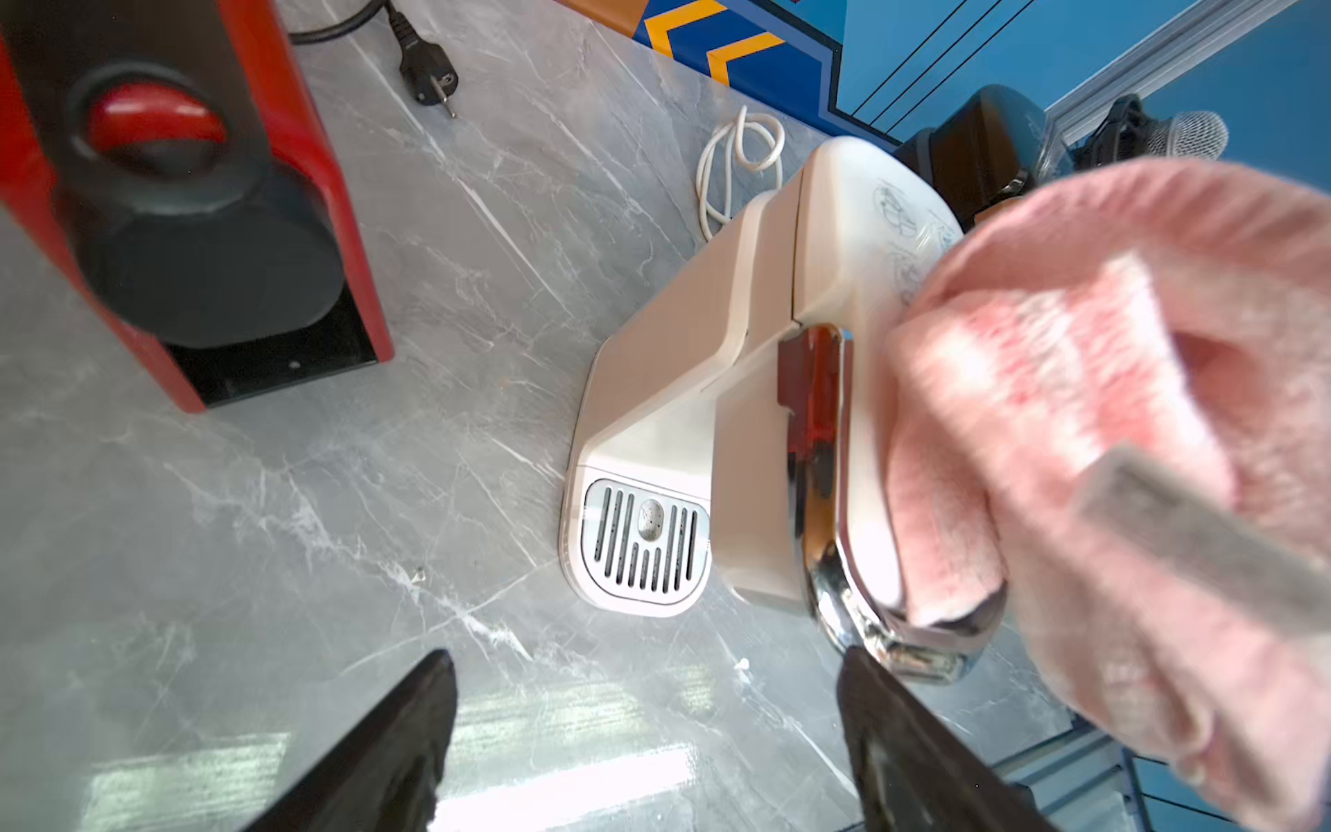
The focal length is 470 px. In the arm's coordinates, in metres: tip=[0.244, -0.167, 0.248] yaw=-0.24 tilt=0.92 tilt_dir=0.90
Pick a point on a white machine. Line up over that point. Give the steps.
White machine: at (728, 475)
Spot straight below the gripper: (467, 615)
Offset right in the picture ~ 0.072 m
Offset up in the picture ~ 0.057 m
Picture right, in the arm's axes = (cos(yaw), sin(yaw)) = (cos(-0.24), sin(-0.24)) = (0.971, -0.238)
Picture up, in the arm's axes = (-sin(yaw), cos(yaw)) = (0.238, 0.971)
Move = offset right * picture right + offset up * picture up = 0.072 * (0.971, -0.238) + 0.057 * (0.238, 0.971) = (0.083, 0.038) m
Goal = tip + move = (0.244, -0.167) + (0.083, 0.038) = (0.327, -0.129) m
Length of the move = sqrt(0.083**2 + 0.038**2) = 0.091 m
Already lined up (within 0.02 m)? 0.091 >= 0.02, so no
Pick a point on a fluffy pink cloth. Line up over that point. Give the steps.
Fluffy pink cloth: at (1125, 313)
Spot straight below the gripper: (467, 615)
Offset right in the picture ~ 0.066 m
Offset up in the picture ~ 0.062 m
Picture right, in the arm's axes = (cos(yaw), sin(yaw)) = (cos(-0.24), sin(-0.24)) = (0.971, -0.238)
Picture up, in the arm's axes = (-sin(yaw), cos(yaw)) = (0.238, 0.971)
Move = offset right * picture right + offset up * picture up = 0.066 * (0.971, -0.238) + 0.062 * (0.238, 0.971) = (0.079, 0.044) m
Goal = tip + move = (0.244, -0.167) + (0.079, 0.044) = (0.323, -0.123) m
Length of the move = sqrt(0.079**2 + 0.044**2) = 0.090 m
Already lined up (within 0.02 m)? 0.090 >= 0.02, so no
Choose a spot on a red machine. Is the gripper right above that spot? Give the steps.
Red machine: at (173, 186)
Spot straight below the gripper: (467, 615)
Offset right in the picture ~ -0.108 m
Offset up in the picture ~ 0.098 m
Picture right, in the arm's axes = (cos(yaw), sin(yaw)) = (cos(-0.24), sin(-0.24)) = (0.971, -0.238)
Picture up, in the arm's axes = (-sin(yaw), cos(yaw)) = (0.238, 0.971)
Move = offset right * picture right + offset up * picture up = -0.108 * (0.971, -0.238) + 0.098 * (0.238, 0.971) = (-0.082, 0.121) m
Goal = tip + move = (0.244, -0.167) + (-0.082, 0.121) = (0.162, -0.046) m
Length of the move = sqrt((-0.082)**2 + 0.121**2) = 0.146 m
Lined up (within 0.02 m)? 0.146 >= 0.02, so no
